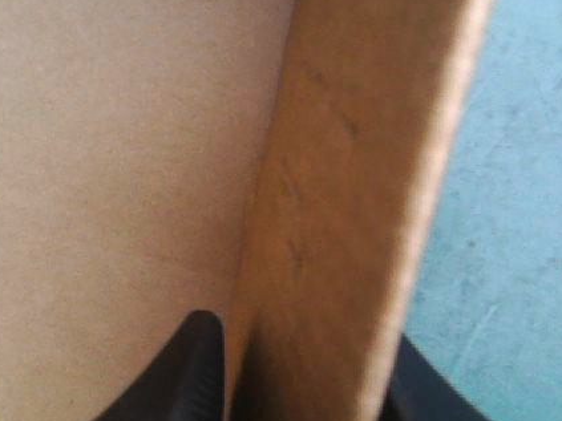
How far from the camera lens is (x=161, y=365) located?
97 millimetres

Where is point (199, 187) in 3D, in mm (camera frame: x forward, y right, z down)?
(171, -21, -6)

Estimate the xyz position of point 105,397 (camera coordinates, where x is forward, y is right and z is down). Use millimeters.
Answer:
(182, -48, 51)

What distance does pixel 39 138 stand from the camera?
0.168m

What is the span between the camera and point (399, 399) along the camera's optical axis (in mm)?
89

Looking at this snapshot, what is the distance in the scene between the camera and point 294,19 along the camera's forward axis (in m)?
0.155

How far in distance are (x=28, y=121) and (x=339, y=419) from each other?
0.124 m

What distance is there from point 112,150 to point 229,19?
0.148ft

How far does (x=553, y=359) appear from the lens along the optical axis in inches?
7.16

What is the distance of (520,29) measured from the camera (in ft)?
0.542

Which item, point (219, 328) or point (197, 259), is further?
point (197, 259)

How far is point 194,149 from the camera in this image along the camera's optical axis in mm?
169

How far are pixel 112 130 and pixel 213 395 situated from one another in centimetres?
8.6

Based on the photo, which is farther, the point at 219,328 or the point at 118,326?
the point at 118,326

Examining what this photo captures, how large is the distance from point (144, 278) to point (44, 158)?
40mm

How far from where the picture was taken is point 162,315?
178 mm

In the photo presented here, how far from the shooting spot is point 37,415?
0.599 ft

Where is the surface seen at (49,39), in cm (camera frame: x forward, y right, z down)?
(16.4, -5.8, -4.3)

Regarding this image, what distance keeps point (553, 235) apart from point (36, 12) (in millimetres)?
145

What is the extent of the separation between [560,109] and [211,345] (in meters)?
0.114
